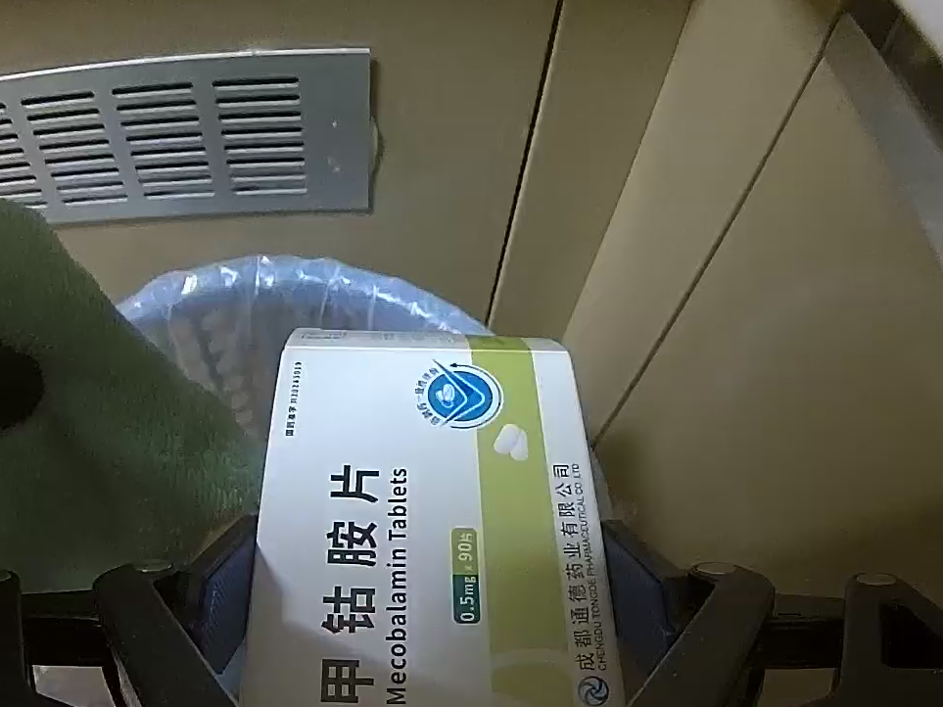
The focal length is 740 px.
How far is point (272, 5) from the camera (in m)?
0.206
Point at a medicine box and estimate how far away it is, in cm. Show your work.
Pixel: (435, 533)
Endpoints: (258, 534), (604, 545)
Apparent size = √((604 - 258)² + (545 - 534)²) = 346 px
True size ≈ 5.8 cm
Depth = focal length × true size / apparent size = 740 × 5.8 / 346 = 12.4 cm
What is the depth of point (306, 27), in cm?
21.4
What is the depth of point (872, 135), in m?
0.126
